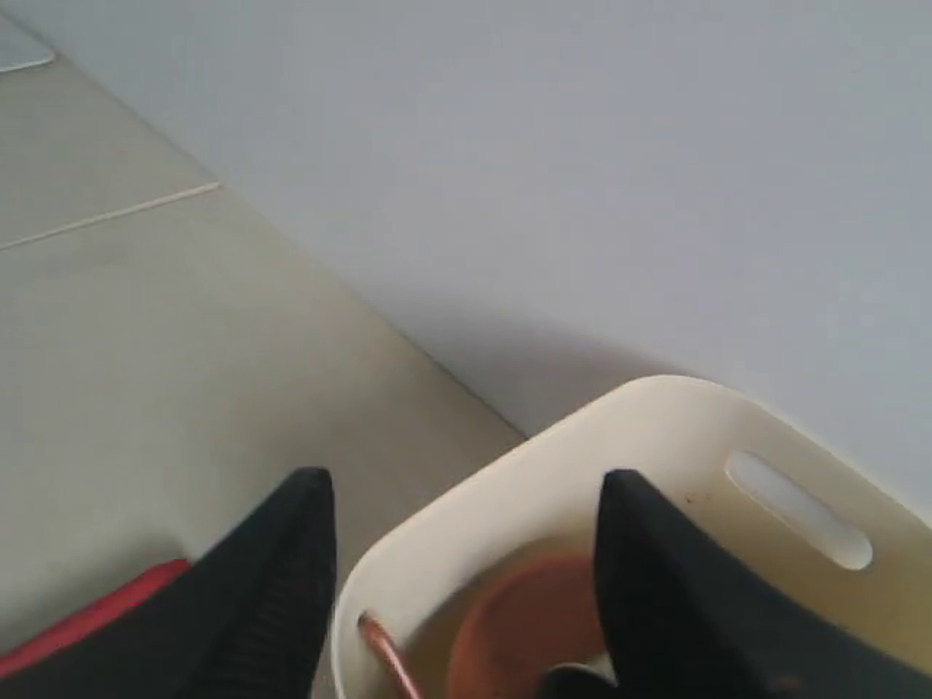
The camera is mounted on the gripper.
<question>Would the hand remain short of the bin near (x=685, y=423) following a 60 cm forward move along its axis?
[1] Yes
[2] No</question>
<answer>2</answer>
<question>Determine the left-right offset of the bin near (x=685, y=423) from the fingertips.
[1] 11.8 cm to the left
[2] 11.8 cm to the right</question>
<answer>2</answer>
